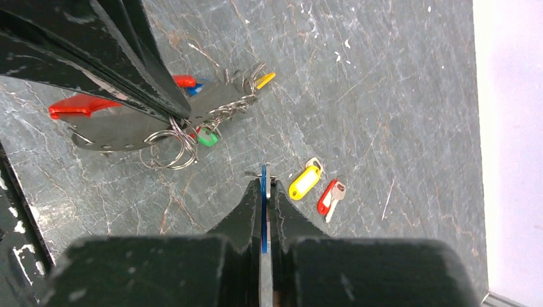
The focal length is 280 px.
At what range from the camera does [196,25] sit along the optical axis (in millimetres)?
250

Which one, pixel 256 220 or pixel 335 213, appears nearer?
pixel 256 220

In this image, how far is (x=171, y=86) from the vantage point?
0.142 m

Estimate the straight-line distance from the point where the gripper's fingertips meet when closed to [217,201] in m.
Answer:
0.136

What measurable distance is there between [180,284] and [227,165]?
0.808 feet

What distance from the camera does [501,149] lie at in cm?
56.5

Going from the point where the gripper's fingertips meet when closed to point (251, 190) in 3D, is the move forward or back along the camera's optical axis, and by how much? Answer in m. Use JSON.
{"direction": "back", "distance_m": 0.023}

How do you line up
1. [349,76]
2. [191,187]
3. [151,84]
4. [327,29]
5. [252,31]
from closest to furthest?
[151,84], [191,187], [252,31], [327,29], [349,76]

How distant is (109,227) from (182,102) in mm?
144

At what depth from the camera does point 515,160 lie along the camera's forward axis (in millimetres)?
550

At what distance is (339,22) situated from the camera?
0.340 metres

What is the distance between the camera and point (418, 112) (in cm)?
44.1

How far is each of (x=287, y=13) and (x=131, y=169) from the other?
0.224m

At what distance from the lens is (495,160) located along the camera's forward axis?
0.577 m

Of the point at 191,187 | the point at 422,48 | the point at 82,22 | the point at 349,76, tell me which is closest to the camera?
the point at 82,22

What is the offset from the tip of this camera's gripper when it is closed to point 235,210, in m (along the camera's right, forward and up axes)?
(-0.011, -0.049, -0.004)

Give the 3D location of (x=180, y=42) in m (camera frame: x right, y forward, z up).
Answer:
(-0.079, 0.244, 0.099)

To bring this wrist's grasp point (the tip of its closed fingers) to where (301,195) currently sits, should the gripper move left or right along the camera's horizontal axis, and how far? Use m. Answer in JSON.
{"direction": "right", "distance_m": 0.037}

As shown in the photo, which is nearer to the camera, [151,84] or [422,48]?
[151,84]

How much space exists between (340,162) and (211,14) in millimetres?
226

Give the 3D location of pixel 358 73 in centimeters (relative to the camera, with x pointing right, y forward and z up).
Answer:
(11.6, 36.4, 10.6)

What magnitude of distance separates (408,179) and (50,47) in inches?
18.15

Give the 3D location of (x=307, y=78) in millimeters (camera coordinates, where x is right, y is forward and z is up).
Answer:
(43, 320, 88)

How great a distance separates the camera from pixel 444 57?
0.471 meters

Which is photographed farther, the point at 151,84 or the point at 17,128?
the point at 17,128

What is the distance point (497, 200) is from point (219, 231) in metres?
0.727

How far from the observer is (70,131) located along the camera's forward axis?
0.678ft
